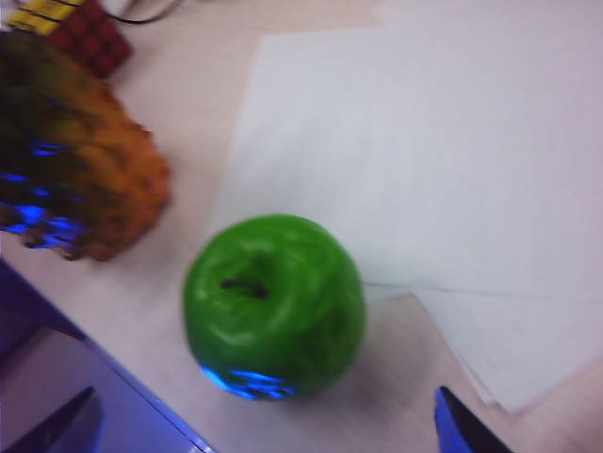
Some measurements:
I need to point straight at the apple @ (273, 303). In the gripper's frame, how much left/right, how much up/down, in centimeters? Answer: left 0.5; down 3.0
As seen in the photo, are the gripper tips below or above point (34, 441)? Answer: Above
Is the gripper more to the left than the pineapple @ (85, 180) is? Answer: No
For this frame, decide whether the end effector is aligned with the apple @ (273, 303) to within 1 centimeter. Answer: No
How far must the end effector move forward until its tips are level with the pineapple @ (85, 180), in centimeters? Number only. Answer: 13.1
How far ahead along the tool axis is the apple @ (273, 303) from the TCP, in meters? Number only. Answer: 0.062
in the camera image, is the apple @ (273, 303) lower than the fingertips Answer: No
